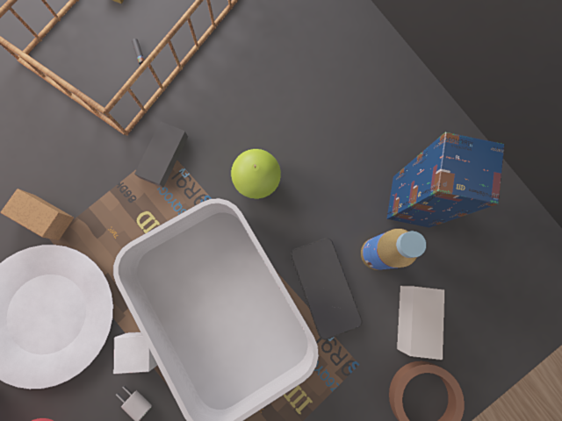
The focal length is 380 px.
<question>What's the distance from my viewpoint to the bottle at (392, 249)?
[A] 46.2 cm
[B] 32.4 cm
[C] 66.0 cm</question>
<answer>A</answer>
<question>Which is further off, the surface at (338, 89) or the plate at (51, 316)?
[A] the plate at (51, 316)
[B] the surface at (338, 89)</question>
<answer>B</answer>
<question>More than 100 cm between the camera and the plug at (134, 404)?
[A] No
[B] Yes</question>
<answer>A</answer>
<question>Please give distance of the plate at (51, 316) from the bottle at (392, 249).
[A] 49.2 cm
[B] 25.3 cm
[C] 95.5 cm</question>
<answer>A</answer>
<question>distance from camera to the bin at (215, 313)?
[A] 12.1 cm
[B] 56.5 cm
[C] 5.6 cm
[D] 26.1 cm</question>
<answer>B</answer>
